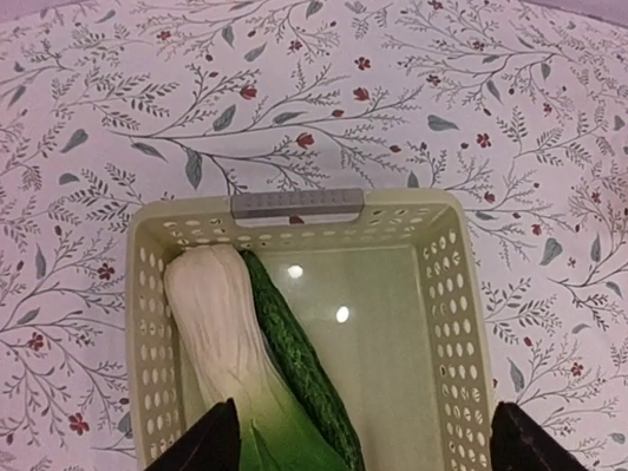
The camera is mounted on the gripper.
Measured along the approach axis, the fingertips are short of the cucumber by 13.0 centimeters.
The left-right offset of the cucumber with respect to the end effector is 4.7 centimeters left.
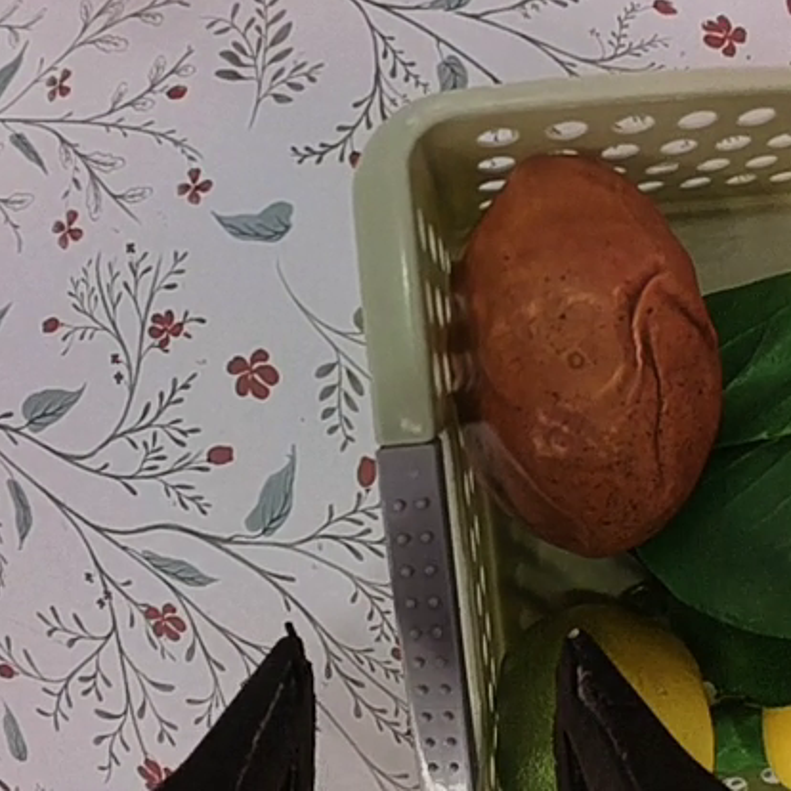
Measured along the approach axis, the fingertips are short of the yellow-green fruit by 2.7 centimeters.
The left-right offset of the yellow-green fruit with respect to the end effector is 5.3 centimeters right.
